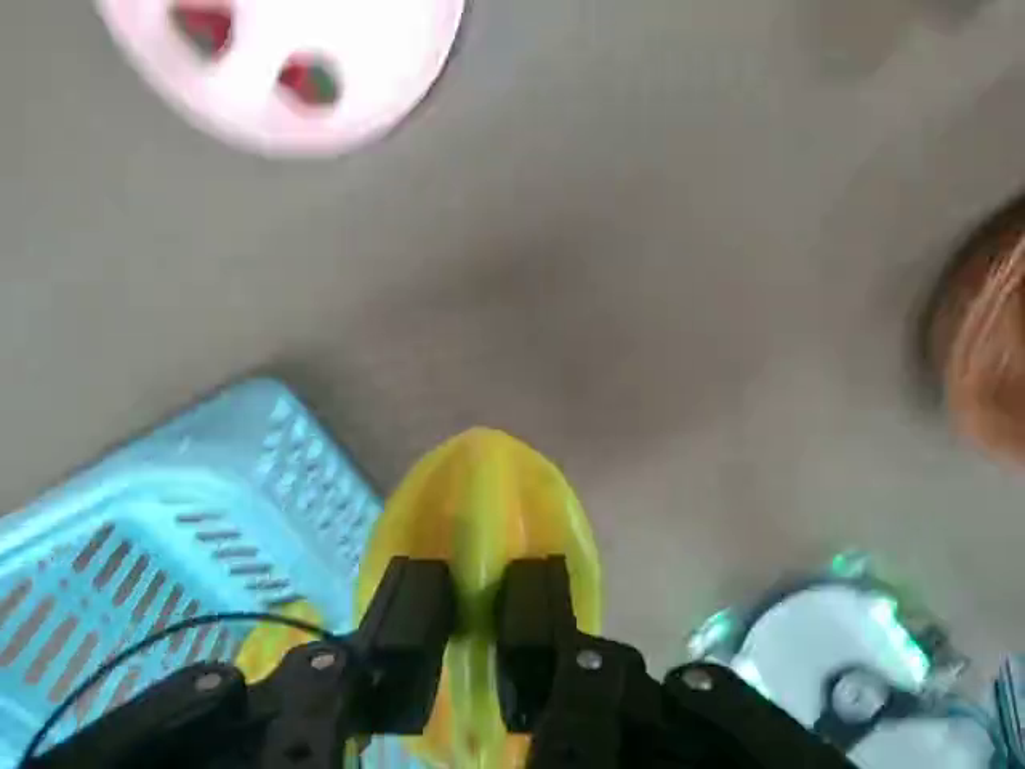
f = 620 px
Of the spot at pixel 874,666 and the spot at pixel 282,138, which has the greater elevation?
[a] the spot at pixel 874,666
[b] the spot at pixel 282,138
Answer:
[a]
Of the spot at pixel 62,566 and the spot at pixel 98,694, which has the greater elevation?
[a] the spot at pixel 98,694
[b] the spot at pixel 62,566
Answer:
[a]
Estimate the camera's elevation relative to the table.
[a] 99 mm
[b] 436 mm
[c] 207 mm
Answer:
[b]
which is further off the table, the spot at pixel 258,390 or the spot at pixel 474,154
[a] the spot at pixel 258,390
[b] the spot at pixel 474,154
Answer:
[a]
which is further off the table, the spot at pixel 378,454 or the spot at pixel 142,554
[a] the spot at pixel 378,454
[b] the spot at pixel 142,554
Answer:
[b]
